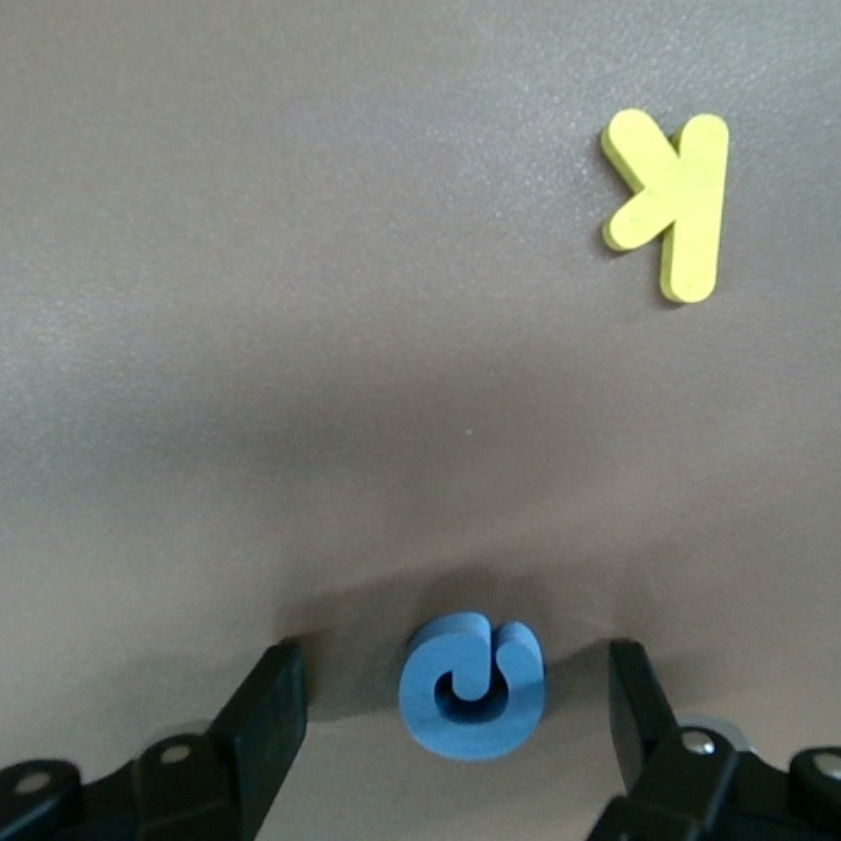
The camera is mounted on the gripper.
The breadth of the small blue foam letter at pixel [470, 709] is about 1.2 in.
